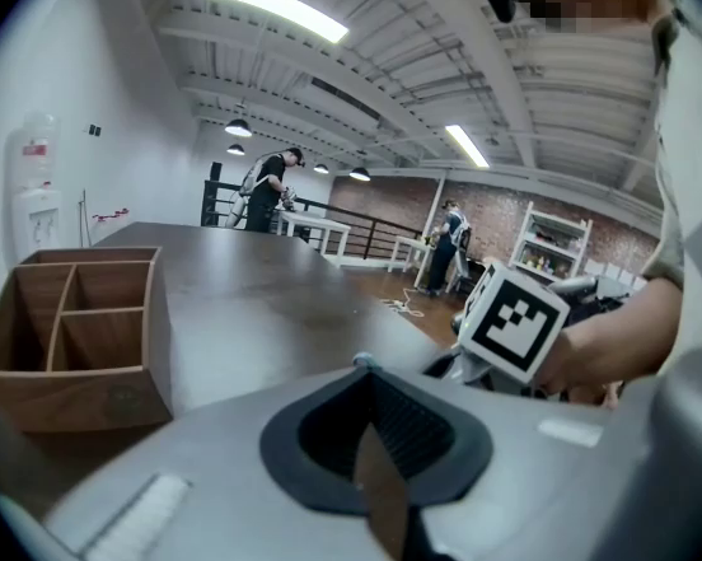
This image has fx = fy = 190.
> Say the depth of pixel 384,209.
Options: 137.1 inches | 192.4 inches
192.4 inches
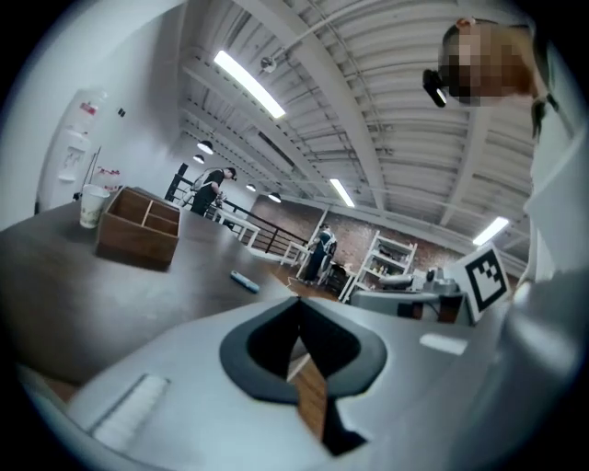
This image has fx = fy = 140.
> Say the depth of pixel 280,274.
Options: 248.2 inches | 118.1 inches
118.1 inches
